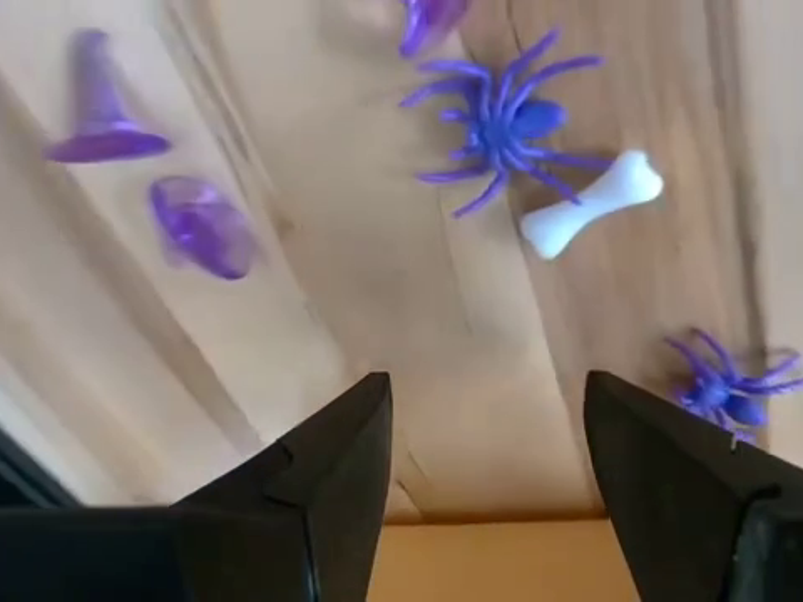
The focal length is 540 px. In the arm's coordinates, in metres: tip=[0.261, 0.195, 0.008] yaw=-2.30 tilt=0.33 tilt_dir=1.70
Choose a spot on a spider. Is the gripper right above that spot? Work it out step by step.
Spider: pixel (506, 114)
Where the gripper would land: (506, 347)
Gap right in the image ≈ -0.003 m
Gap up in the image ≈ 0.051 m
Image right, in the arm's axes = (cos(yaw), sin(yaw)) = (cos(-2.30), sin(-2.30)) = (-0.666, -0.746)
Image up, in the arm's axes = (-sin(yaw), cos(yaw)) = (0.746, -0.666)
Move = gap right × image right + gap up × image up = -0.003 × (-0.666, -0.746) + 0.051 × (0.746, -0.666) = (0.040, -0.032) m
Goal = tip + move = (0.261, 0.195) + (0.040, -0.032) = (0.301, 0.163) m
Length of the move = √(0.040² + (-0.032)²) = 0.051 m
Lined up (within 0.02 m)? 0.051 ≥ 0.02, so no
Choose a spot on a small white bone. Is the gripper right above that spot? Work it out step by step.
Small white bone: pixel (589, 201)
Where the gripper would land: (506, 347)
Gap right in the image ≈ 0.013 m
Gap up in the image ≈ 0.037 m
Image right, in the arm's axes = (cos(yaw), sin(yaw)) = (cos(-2.30), sin(-2.30)) = (-0.666, -0.746)
Image up, in the arm's axes = (-sin(yaw), cos(yaw)) = (0.746, -0.666)
Move = gap right × image right + gap up × image up = 0.013 × (-0.666, -0.746) + 0.037 × (0.746, -0.666) = (0.019, -0.034) m
Goal = tip + move = (0.261, 0.195) + (0.019, -0.034) = (0.280, 0.161) m
Length of the move = √(0.019² + (-0.034)²) = 0.039 m
Lined up (within 0.02 m)? 0.039 ≥ 0.02, so no
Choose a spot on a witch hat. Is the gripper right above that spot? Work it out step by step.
Witch hat: pixel (102, 121)
Where the gripper would land: (506, 347)
Gap right in the image ≈ -0.082 m
Gap up in the image ≈ 0.046 m
Image right, in the arm's axes = (cos(yaw), sin(yaw)) = (cos(-2.30), sin(-2.30)) = (-0.666, -0.746)
Image up, in the arm's axes = (-sin(yaw), cos(yaw)) = (0.746, -0.666)
Move = gap right × image right + gap up × image up = -0.082 × (-0.666, -0.746) + 0.046 × (0.746, -0.666) = (0.089, 0.031) m
Goal = tip + move = (0.261, 0.195) + (0.089, 0.031) = (0.350, 0.226) m
Length of the move = √(0.089² + 0.031²) = 0.094 m
Lined up (within 0.02 m)? 0.094 ≥ 0.02, so no
